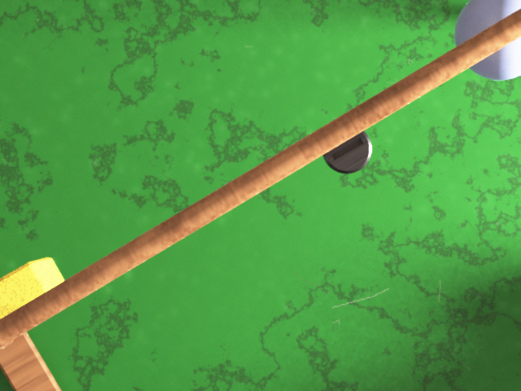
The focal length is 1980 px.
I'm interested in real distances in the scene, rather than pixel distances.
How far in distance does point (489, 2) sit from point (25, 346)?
1.630 feet

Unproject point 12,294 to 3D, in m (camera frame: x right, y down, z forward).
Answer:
(-0.159, 0.064, 1.271)

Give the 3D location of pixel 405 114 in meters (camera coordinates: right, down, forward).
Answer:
(0.112, -0.062, 1.522)

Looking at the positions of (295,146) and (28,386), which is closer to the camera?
(295,146)

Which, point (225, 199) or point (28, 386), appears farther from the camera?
point (28, 386)

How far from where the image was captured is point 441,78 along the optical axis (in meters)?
1.182

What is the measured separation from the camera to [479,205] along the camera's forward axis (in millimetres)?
1521

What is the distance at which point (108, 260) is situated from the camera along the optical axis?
118.1cm

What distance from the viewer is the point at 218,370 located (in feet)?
4.990

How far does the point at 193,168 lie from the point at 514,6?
1.279 feet

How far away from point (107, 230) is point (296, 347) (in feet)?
0.562

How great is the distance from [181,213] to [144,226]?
34.1cm

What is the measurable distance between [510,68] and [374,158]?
32.1 cm

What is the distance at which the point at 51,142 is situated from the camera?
1.522 m

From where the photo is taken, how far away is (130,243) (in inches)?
46.58

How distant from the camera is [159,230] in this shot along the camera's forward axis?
1.181m

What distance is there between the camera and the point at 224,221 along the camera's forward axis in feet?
4.992

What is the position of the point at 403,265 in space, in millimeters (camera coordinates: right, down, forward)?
(110, 54, 1521)

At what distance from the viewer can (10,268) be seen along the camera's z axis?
4.992 feet

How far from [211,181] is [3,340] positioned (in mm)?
372
